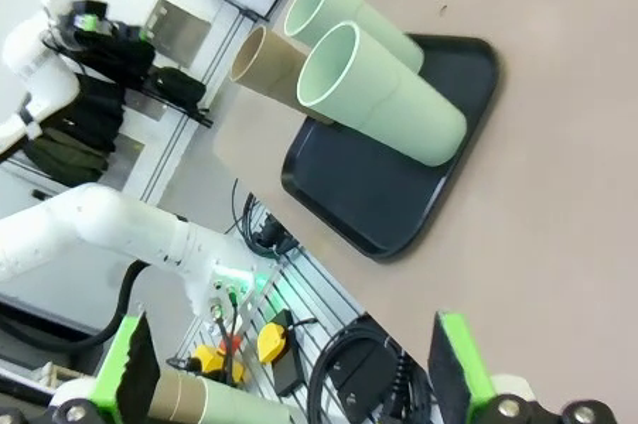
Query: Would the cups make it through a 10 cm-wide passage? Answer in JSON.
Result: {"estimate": true}
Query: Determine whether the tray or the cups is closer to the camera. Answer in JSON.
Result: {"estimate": "cups"}
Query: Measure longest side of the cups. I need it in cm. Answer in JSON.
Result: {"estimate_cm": 17.4}
